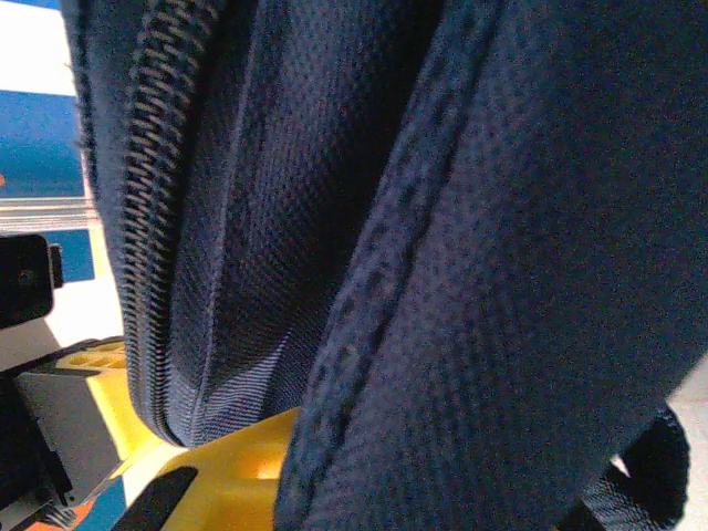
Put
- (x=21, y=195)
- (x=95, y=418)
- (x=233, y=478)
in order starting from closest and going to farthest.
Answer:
(x=233, y=478)
(x=95, y=418)
(x=21, y=195)

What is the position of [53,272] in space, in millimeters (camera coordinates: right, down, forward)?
(-152, 4, 219)

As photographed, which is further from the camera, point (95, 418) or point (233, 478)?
point (95, 418)

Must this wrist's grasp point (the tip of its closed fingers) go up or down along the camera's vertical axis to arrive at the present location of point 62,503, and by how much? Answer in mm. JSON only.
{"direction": "down", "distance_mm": 70}

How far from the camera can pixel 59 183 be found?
0.694 meters

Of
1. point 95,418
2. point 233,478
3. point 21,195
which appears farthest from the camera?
point 21,195

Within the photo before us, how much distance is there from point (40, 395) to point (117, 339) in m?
0.043

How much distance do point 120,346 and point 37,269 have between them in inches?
2.24

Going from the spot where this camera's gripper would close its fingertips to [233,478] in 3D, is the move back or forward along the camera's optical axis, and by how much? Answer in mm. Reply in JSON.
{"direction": "back", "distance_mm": 32}

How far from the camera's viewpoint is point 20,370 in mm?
192

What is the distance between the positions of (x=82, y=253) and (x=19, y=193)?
0.129 m

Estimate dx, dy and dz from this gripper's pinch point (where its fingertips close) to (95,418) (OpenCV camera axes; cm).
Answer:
(-10.3, 2.7, 7.6)

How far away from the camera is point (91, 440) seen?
173 millimetres

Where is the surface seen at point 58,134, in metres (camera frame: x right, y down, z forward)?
(-0.409, -0.182, 0.599)

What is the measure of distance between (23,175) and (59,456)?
25.06 inches

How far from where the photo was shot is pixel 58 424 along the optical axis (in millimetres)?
178

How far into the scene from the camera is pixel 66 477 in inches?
7.38

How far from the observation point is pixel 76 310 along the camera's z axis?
70.4 cm

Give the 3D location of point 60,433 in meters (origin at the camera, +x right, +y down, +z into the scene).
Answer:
(-0.121, 0.069, 0.178)

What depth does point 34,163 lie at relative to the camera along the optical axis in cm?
63.6

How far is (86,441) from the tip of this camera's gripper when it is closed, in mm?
140

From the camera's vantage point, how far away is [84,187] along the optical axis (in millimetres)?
723

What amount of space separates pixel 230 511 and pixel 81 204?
0.840 meters

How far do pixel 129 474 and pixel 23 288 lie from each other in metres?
0.566

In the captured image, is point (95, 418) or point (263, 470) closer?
point (263, 470)

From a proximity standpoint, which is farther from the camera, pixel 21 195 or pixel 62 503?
pixel 21 195

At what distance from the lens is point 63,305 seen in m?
0.699
